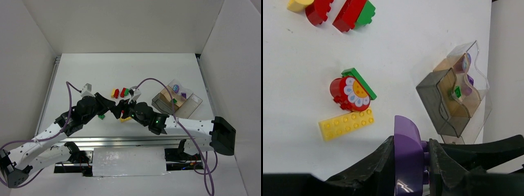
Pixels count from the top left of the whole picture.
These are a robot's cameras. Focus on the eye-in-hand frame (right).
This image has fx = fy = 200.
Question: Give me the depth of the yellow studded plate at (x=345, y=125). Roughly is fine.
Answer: 13 inches

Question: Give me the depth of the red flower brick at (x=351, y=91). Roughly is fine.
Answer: 12 inches

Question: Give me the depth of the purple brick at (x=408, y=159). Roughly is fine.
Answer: 5 inches

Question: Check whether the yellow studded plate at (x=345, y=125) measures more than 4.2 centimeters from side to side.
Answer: no

